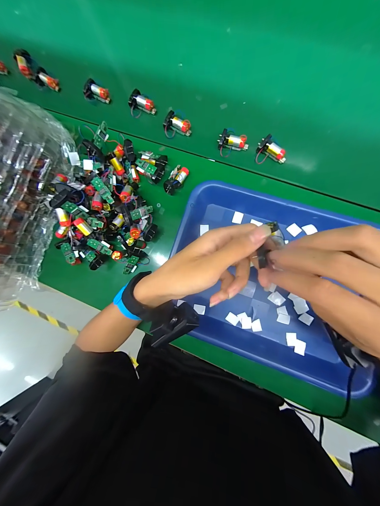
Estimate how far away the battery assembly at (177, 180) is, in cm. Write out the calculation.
Edge pixels: (184, 167), (166, 193)
Real span ≈ 5.8 cm
Span in the image = √((184 − 166)² + (193 − 167)²) = 32 px
Focal length ≈ 180 px
Depth = focal length × real span / span in the image = 180 × 5.8 / 32 = 32.6 cm
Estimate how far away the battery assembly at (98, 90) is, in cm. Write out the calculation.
Edge pixels: (84, 85), (110, 103)
Real span ≈ 6.4 cm
Span in the image = √((110 − 84)² + (103 − 85)²) = 32 px
Depth = focal length × real span / span in the image = 180 × 6.4 / 32 = 36.0 cm
